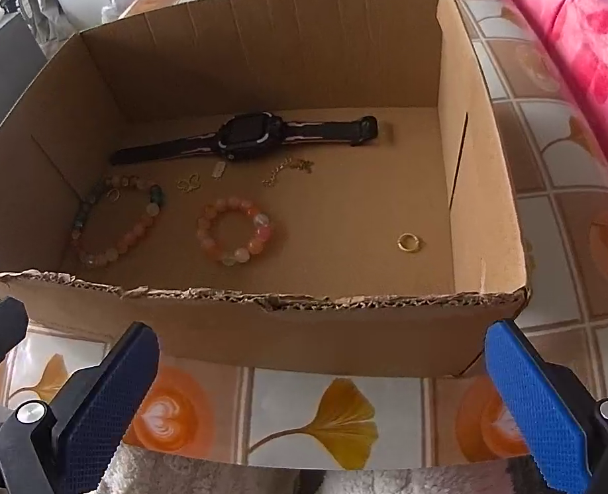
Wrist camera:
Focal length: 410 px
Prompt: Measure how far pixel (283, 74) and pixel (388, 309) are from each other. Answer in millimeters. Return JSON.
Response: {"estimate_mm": 241}

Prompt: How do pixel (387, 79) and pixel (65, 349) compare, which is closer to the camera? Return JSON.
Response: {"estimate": "pixel (65, 349)"}

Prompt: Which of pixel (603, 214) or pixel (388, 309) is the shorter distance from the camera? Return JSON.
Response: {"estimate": "pixel (388, 309)"}

